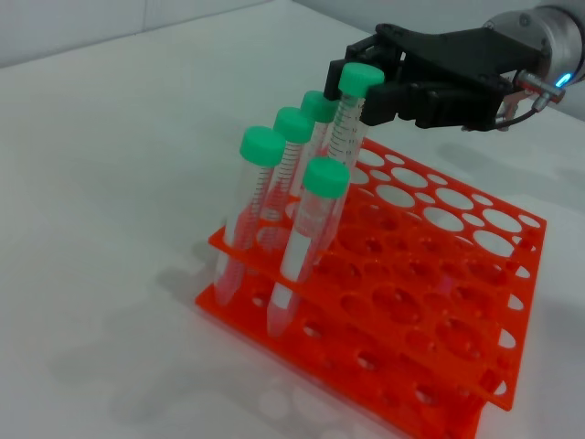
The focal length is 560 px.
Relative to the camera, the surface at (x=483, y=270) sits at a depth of 37.1 cm.
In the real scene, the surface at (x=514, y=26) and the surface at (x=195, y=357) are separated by 29.1 cm, point to point.
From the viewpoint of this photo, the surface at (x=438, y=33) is 87.4 cm away.
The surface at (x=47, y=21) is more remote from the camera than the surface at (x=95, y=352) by 22.7 cm.
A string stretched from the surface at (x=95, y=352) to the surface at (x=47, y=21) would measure 35.6 cm.
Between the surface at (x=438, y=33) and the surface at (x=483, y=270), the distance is 60.8 cm.
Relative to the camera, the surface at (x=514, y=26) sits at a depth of 36.9 cm.
